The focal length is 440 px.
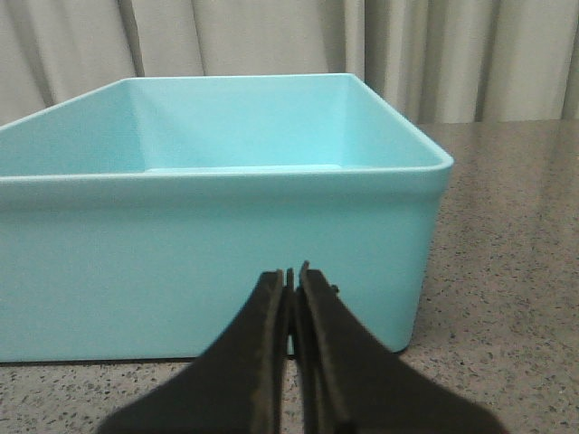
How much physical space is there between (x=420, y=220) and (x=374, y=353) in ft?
0.39

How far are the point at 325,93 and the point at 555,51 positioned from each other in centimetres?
40.6

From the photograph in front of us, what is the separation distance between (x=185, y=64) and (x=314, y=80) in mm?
250

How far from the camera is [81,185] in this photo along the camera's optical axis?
0.18 metres

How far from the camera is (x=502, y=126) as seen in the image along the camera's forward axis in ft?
2.13

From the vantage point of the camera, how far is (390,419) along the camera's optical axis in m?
0.06

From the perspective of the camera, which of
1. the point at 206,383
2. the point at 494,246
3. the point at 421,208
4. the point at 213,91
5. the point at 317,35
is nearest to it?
the point at 206,383

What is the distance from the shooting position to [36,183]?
0.578 ft

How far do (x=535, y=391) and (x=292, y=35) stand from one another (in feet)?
1.77

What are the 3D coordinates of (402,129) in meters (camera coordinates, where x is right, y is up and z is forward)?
(0.064, 0.038, 0.253)

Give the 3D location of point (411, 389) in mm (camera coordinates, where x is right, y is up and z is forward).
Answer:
(18, -28, 65)

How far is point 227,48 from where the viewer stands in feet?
2.09

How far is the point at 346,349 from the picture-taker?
0.08 metres

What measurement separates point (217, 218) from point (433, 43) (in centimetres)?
60.3

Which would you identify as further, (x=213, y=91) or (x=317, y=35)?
(x=317, y=35)

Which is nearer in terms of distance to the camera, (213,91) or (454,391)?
(454,391)

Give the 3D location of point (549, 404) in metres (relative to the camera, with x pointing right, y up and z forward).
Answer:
(0.113, -0.090, 0.194)

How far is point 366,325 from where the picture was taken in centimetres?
21.4

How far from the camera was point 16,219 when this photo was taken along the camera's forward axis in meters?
0.18

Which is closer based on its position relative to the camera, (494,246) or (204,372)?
(204,372)

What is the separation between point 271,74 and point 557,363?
52.9 cm

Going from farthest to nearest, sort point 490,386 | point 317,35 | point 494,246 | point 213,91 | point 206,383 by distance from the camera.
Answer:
point 317,35 > point 213,91 > point 494,246 > point 490,386 > point 206,383

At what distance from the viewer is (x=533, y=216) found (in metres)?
0.37
